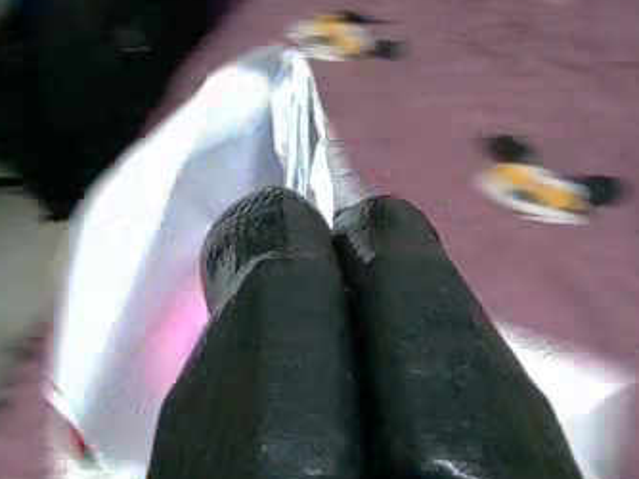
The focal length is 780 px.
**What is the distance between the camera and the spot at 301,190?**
about 12.0 centimetres

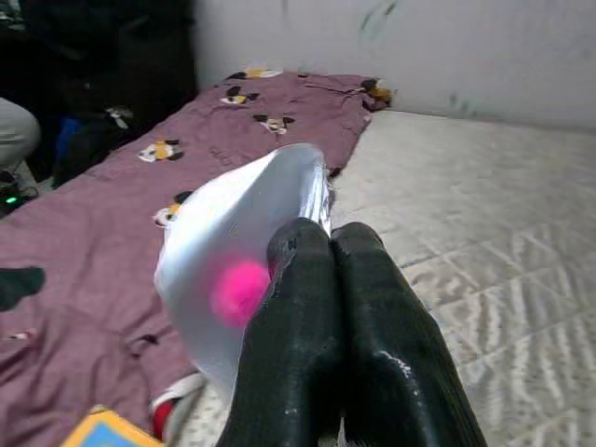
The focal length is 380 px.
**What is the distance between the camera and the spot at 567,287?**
about 61.0 centimetres

